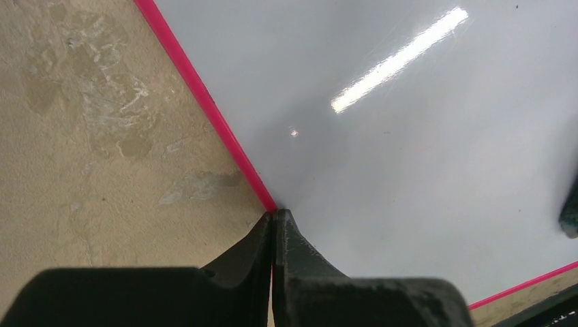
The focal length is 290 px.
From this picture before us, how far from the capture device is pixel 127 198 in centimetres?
13.4

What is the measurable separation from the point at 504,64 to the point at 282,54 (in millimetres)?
100

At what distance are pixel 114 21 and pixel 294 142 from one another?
0.265 feet

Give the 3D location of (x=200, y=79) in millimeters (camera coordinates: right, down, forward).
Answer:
(-36, -34, 114)

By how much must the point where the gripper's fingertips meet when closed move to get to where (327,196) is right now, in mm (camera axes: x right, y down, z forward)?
(25, -9, 1)

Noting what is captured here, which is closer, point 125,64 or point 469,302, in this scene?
point 125,64

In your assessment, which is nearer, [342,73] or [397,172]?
[342,73]

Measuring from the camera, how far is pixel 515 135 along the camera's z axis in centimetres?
15.0

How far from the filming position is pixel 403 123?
0.449ft

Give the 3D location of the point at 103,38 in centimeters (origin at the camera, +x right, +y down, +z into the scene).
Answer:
(-6.7, -4.5, 10.2)

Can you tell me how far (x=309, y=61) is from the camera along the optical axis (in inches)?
4.62

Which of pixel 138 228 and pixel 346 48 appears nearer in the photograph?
pixel 346 48

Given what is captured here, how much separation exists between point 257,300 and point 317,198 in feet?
0.274

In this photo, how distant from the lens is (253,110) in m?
0.123

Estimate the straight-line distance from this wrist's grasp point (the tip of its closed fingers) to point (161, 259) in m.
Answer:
0.067

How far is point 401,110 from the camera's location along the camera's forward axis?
133 mm

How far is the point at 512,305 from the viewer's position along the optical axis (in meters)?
0.237

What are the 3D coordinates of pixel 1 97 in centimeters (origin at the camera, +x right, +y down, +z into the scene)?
(-10.8, -2.5, 10.7)

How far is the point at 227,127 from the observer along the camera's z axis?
0.409ft

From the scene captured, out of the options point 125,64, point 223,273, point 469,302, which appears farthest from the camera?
point 469,302

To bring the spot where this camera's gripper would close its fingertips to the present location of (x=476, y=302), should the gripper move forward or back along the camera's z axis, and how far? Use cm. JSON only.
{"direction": "forward", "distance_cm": 6.9}

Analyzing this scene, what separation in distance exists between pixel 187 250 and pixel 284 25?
0.120 meters

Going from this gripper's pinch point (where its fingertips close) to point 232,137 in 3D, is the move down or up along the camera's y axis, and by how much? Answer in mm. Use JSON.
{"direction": "up", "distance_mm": 37}

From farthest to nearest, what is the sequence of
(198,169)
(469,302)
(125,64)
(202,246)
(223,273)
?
(469,302), (202,246), (198,169), (125,64), (223,273)

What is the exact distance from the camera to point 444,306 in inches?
1.25

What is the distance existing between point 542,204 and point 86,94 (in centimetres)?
24.6

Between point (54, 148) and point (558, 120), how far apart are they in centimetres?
23.7
